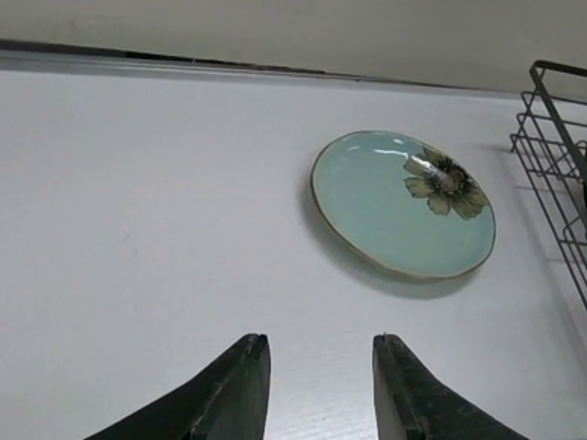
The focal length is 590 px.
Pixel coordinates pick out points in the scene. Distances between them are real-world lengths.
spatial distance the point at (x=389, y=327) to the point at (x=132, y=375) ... 21.6 centimeters.
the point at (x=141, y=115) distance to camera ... 61.1 centimeters.
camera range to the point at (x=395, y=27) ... 74.5 centimeters.
